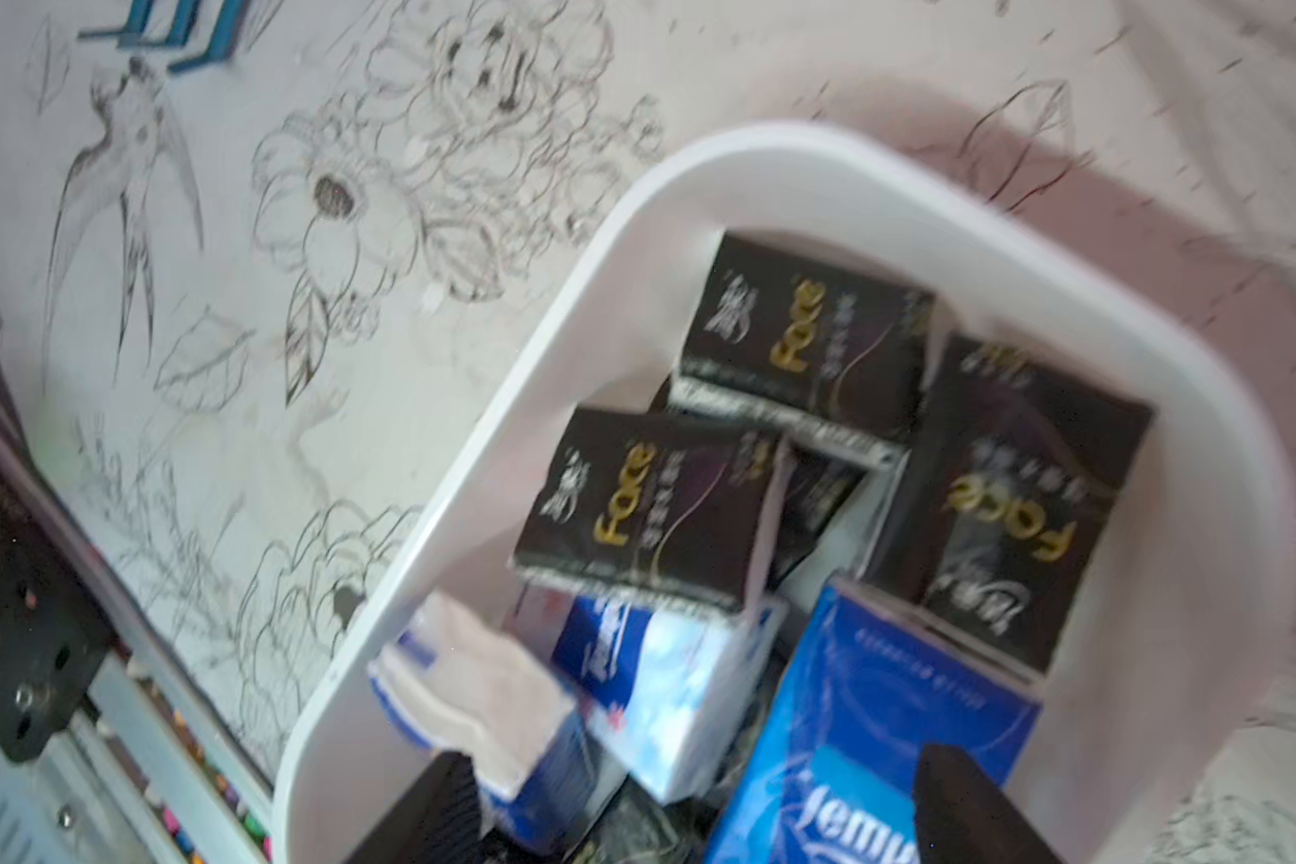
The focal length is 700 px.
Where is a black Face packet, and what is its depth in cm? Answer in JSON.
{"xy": [1013, 476], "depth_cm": 15.7}
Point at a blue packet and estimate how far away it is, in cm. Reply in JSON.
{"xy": [813, 855], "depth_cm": 15.5}
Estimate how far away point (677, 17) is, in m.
0.249
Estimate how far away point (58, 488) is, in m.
0.325
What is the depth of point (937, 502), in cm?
16.3
